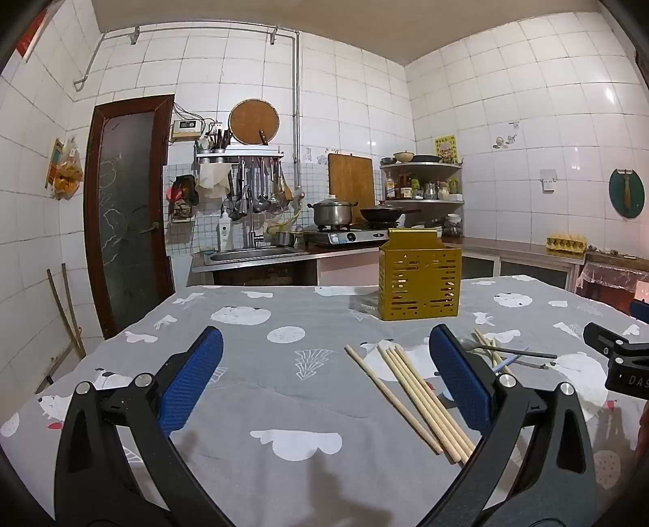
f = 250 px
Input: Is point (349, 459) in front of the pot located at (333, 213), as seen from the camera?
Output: Yes
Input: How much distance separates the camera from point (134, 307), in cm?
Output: 133.0 cm or so.
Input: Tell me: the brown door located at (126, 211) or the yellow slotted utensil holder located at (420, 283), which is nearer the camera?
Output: The yellow slotted utensil holder is nearer the lens.
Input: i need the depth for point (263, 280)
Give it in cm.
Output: I'd estimate 122.8 cm.
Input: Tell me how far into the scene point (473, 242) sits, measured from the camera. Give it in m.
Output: About 1.604 m.
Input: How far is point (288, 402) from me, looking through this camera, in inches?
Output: Somewhere near 9.0 in.
